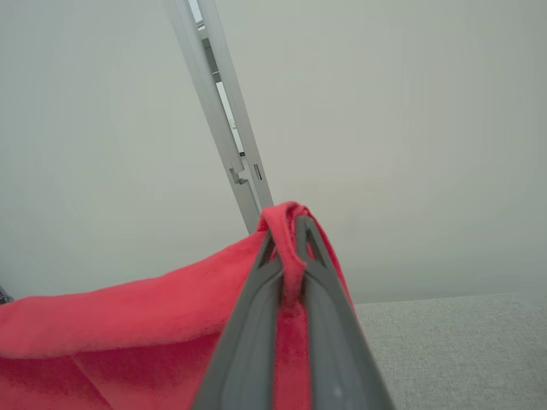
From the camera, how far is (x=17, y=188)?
0.754 meters

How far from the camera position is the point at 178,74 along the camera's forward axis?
0.542 m

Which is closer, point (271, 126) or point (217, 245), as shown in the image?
point (271, 126)

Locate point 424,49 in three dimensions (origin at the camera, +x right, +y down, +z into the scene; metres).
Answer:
(0.246, -0.255, 0.445)

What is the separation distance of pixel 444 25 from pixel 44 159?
0.894m

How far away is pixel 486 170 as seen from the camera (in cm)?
50.4

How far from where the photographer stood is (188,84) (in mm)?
546

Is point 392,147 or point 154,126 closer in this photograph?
point 392,147

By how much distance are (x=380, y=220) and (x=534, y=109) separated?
0.322 m

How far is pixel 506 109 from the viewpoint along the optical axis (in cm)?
45.7

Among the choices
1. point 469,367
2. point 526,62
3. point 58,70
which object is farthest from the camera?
point 58,70

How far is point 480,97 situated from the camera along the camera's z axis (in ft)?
1.499

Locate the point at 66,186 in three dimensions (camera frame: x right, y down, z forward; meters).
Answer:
(-0.524, -0.047, 0.717)

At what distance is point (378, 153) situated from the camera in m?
0.530

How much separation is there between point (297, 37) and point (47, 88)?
0.553 metres

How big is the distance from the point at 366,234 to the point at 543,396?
1.321ft

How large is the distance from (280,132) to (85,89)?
1.399 ft

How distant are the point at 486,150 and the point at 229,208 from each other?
1.713ft

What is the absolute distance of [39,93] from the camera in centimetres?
61.8

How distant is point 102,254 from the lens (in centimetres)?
79.6

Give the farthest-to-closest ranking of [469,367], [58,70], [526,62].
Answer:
[58,70]
[526,62]
[469,367]

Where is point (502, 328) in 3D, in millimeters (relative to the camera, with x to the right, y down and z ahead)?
(245, 133, 288)

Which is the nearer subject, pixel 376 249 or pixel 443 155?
pixel 443 155
